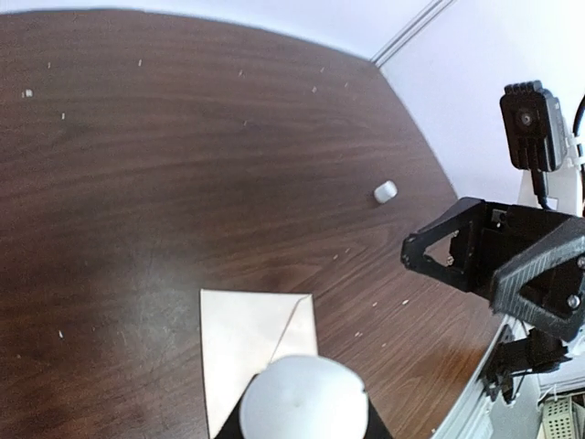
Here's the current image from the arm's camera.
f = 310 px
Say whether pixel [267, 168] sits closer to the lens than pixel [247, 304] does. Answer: No.
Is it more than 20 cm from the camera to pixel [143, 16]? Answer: Yes.
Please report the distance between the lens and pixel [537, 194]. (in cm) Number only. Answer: 15.8
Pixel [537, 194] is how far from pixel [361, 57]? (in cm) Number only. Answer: 71.4
